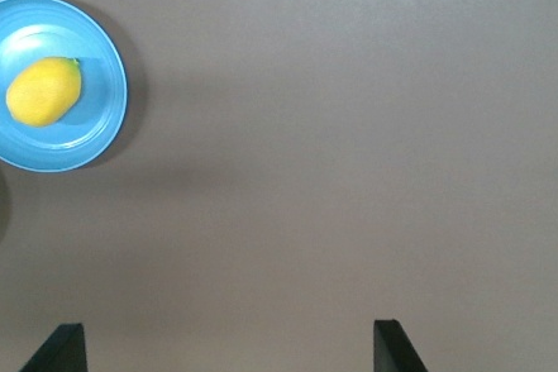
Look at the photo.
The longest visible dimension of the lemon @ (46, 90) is 9.1 centimetres.
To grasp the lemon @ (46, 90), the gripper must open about 6.1 centimetres.
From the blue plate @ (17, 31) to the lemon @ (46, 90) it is 9.6 centimetres.
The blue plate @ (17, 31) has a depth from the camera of 55.3 centimetres.
